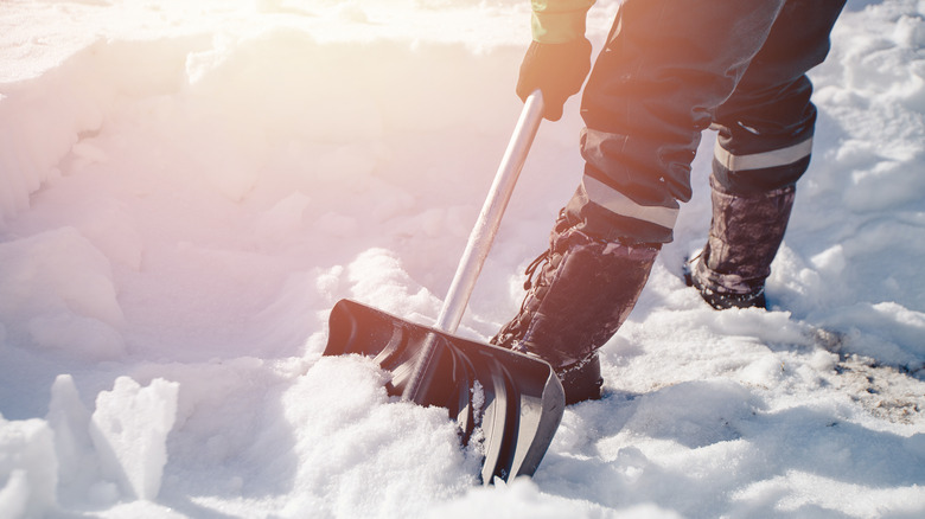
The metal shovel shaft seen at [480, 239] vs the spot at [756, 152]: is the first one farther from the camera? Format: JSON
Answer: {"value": false}
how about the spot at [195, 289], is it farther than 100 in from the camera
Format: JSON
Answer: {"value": false}
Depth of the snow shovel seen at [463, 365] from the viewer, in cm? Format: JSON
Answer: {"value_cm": 107.6}
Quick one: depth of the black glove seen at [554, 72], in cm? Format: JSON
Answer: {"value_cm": 119.2}
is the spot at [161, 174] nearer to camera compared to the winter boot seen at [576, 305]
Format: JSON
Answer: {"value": false}
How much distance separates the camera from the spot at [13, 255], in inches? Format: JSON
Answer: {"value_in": 47.1}
